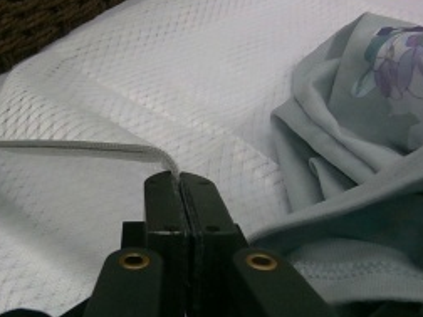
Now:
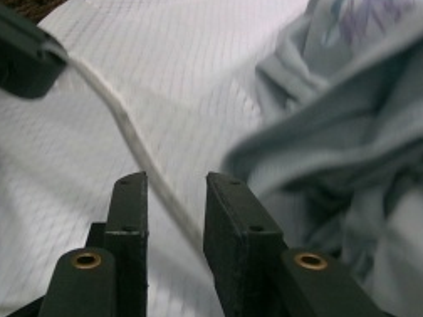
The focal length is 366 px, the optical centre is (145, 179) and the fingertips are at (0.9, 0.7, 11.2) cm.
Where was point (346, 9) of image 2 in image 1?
[384, 56]
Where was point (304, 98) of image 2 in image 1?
[333, 158]
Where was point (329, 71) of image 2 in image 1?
[363, 127]
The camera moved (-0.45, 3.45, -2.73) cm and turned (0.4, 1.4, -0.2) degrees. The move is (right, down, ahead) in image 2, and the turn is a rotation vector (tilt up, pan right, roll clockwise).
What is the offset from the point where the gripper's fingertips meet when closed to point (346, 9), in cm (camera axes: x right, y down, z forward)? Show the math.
Match in image 1: (384, 56)
Lens distortion: small
Without the rotation = (384, 56) rotated by (-0.4, -1.4, 0.2) degrees = (371, 62)
Shift in y = 62 - 9 = 53 px
Pixels from centre = 62 - 179 = -117 px
Depth = (focal length · move down - pixels from centre · move ahead) / shift = (366 · 3.45 - (-117) · (-2.73)) / 53 = (1262.7 - 319.41) / 53 = 943.29 / 53 = 17.8 cm
Right of the camera ≈ 9.9 cm
Down from the camera ≈ -8.4 cm
Offset = (right, down, depth) - fingertips = (9.9, -8.4, 17.8) - (0.9, 0.7, 11.2) = (9.0, -9.1, 6.6) cm
Would closing now pinch that exact spot? no
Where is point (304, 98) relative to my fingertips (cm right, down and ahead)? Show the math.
Match in image 1: (333, 158)
Lens distortion: small
Without the rotation = (333, 158) rotated by (-0.4, -1.4, 0.2) degrees = (322, 161)
Shift in y = 161 - 98 = 63 px
Pixels from centre = 161 - 179 = -18 px
Depth = (focal length · move down - pixels from centre · move ahead) / shift = (366 · 3.45 - (-18) · (-2.73)) / 63 = (1262.7 - 49.14) / 63 = 1213.56 / 63 = 19.3 cm
Right of the camera = (x - centre x) · depth / focal length = (304 - 145) · 19.3 / 366 = 8.4 cm
Down from the camera = (y - centre y) · depth / focal length = (98 - 179) · 19.3 / 366 = -4.3 cm
Offset = (right, down, depth) - fingertips = (8.4, -4.3, 19.3) - (0.9, 0.7, 11.2) = (7.5, -5.0, 8.1) cm
Would closing now pinch that exact spot? no
